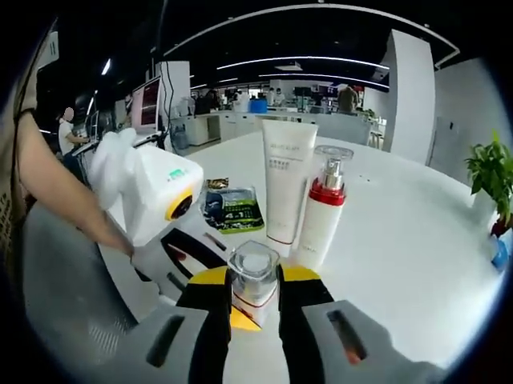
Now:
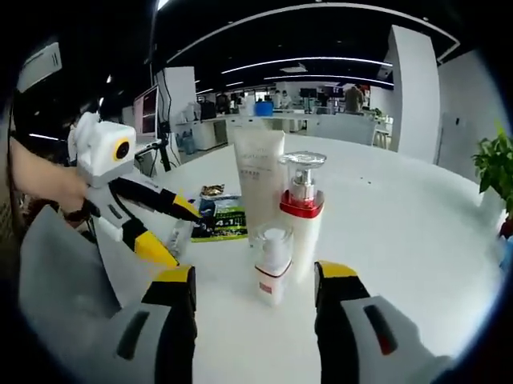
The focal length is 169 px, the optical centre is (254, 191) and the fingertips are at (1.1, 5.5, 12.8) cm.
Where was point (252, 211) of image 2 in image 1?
[276, 201]
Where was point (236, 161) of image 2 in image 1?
[264, 151]
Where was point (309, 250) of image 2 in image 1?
[330, 237]
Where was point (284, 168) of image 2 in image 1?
[315, 159]
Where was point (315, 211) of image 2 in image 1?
[342, 199]
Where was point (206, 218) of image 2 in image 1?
[214, 211]
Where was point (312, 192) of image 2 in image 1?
[339, 182]
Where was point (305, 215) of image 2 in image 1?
[333, 202]
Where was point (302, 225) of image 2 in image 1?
[329, 212]
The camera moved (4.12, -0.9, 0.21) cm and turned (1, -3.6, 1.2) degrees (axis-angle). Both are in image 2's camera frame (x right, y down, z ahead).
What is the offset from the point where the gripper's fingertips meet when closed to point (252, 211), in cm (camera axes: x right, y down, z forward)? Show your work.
Match in image 1: (276, 201)
Lens distortion: small
With the camera's turn undone = (276, 201) rotated by (-1, 3.6, -1.2) degrees = (287, 204)
Parallax in x = 287 - 252 = 35 px
Pixels from centre = 287 - 254 = 33 px
Depth = (focal length * move right - pixels from centre * move ahead) / parallax = (169 * 4.12 - 33 * 0.21) / 35 = (696.28 - 6.93) / 35 = 689.35 / 35 = 19.7 cm
Right of the camera = (x - centre x) * depth / focal length = (252 - 254) * 19.7 / 169 = -0.2 cm
Down from the camera = (y - centre y) * depth / focal length = (211 - 191) * 19.7 / 169 = 2.3 cm
Offset = (right, down, depth) - fingertips = (-0.2, 2.3, 19.7) - (1.1, 5.5, 12.8) = (-1.3, -3.2, 6.9) cm
Between the fingers? no
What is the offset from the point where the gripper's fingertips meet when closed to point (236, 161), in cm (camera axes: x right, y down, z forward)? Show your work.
Match in image 1: (264, 151)
Lens distortion: small
With the camera's turn undone = (264, 151) rotated by (-1, 3.6, -1.2) degrees = (274, 154)
Parallax in x = 274 - 236 = 38 px
Pixels from centre = 274 - 254 = 20 px
Depth = (focal length * move right - pixels from centre * move ahead) / parallax = (169 * 4.12 - 20 * 0.21) / 38 = (696.28 - 4.2) / 38 = 692.08 / 38 = 18.2 cm
Right of the camera = (x - centre x) * depth / focal length = (236 - 254) * 18.2 / 169 = -1.9 cm
Down from the camera = (y - centre y) * depth / focal length = (161 - 191) * 18.2 / 169 = -3.2 cm
Offset = (right, down, depth) - fingertips = (-1.9, -3.2, 18.2) - (1.1, 5.5, 12.8) = (-3.0, -8.7, 5.4) cm
Between the fingers? no
